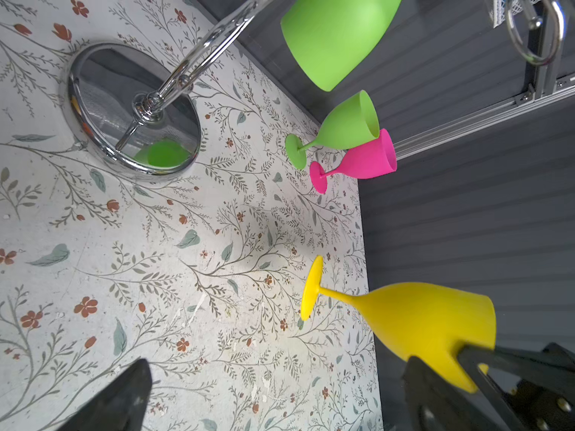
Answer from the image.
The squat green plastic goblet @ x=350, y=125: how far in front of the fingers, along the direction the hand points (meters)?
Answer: It's 0.403m.
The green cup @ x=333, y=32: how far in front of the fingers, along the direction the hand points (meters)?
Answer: It's 0.216m.
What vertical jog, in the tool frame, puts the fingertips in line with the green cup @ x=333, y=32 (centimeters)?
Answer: Move the gripper 13.2cm up.
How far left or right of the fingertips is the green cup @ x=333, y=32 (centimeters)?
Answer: From here, 5.4cm right.
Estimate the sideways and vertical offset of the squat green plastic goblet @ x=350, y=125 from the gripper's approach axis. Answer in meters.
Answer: Move 0.133m right and 0.038m up.
